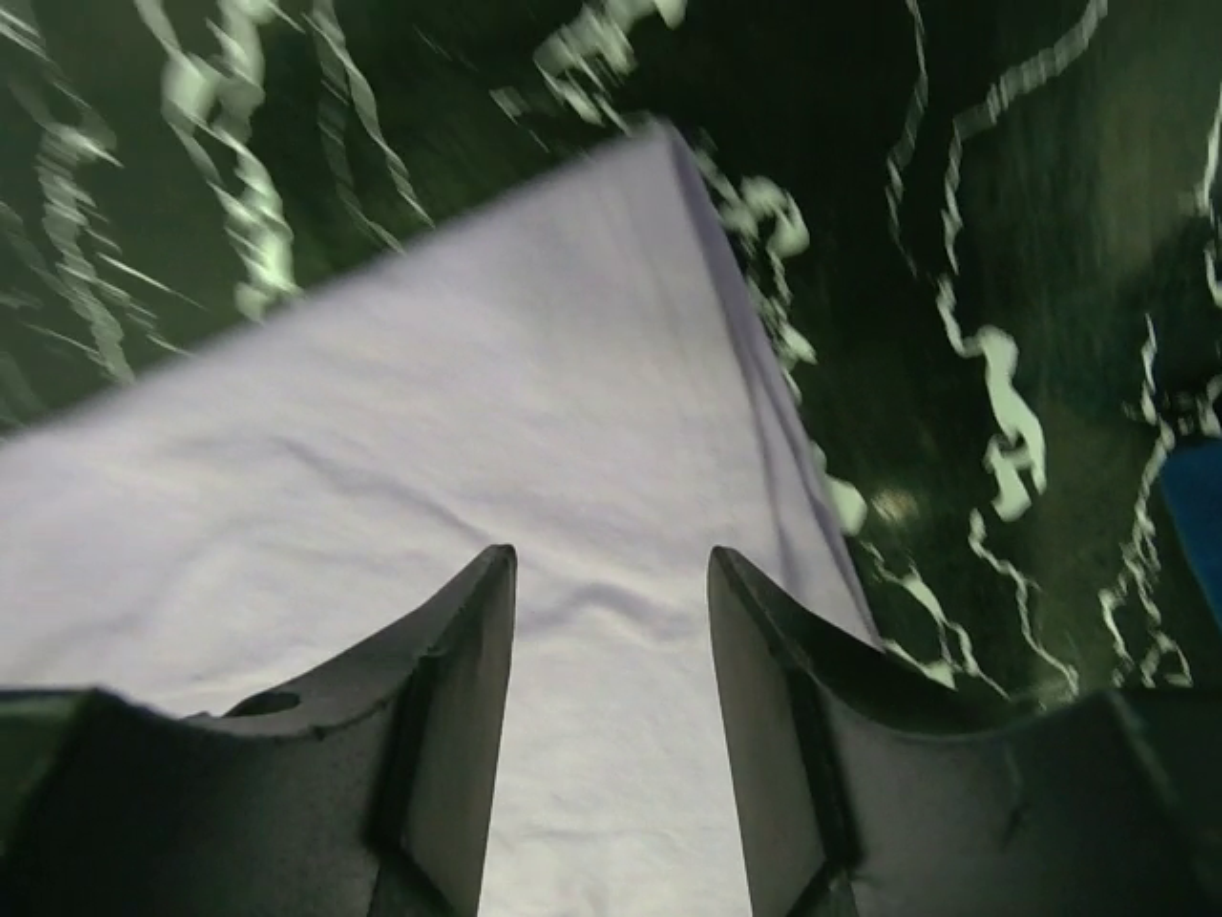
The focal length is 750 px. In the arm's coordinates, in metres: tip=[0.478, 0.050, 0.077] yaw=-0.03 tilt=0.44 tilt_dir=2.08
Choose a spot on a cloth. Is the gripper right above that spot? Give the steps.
Cloth: pixel (478, 421)
Where the gripper would land: (669, 422)
Gap right in the picture ≈ -0.057 m
Gap up in the picture ≈ -0.006 m
Picture right, in the arm's axes = (cos(yaw), sin(yaw)) = (cos(-0.03), sin(-0.03)) = (1.000, -0.030)
Picture up, in the arm's axes = (-sin(yaw), cos(yaw)) = (0.030, 1.000)
Move = gap right × picture right + gap up × picture up = -0.057 × (1.000, -0.030) + (-0.006) × (0.030, 1.000) = (-0.057, -0.004) m
Goal = tip + move = (0.478, 0.050) + (-0.057, -0.004) = (0.421, 0.046) m
Length of the move = √((-0.057)² + (-0.004)²) = 0.057 m
Lined up (within 0.02 m)? 0.057 ≥ 0.02, so no
